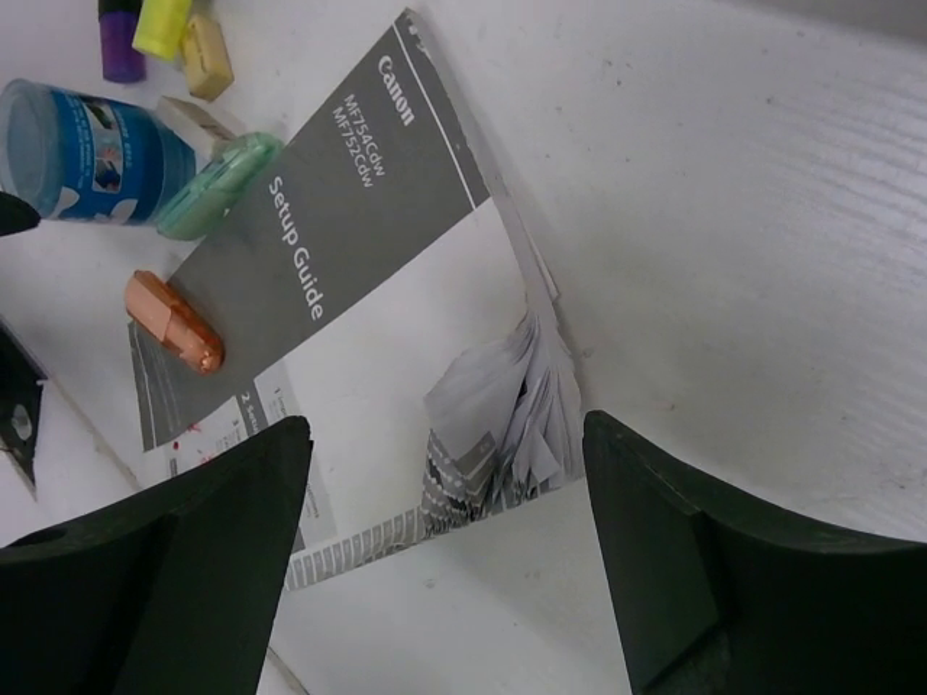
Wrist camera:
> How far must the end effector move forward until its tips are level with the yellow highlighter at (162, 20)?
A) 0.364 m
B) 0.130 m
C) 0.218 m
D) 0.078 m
C
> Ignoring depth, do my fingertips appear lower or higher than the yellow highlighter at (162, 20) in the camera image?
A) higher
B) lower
B
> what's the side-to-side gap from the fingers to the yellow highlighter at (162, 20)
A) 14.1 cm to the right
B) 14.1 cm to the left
B
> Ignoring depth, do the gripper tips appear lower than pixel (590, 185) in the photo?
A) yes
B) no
A
